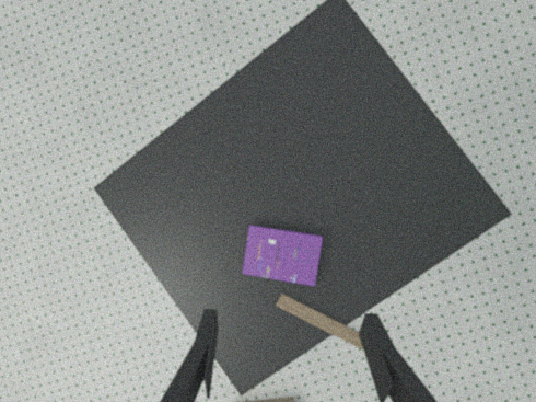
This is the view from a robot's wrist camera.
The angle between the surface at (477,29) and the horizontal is 0 degrees.
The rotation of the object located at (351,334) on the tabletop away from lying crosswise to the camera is 26 degrees.
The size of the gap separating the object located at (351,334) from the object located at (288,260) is 1.8 cm.
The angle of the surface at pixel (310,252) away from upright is 90 degrees.
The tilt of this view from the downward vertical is 4 degrees.
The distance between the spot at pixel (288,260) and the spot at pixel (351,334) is 11.1 cm.
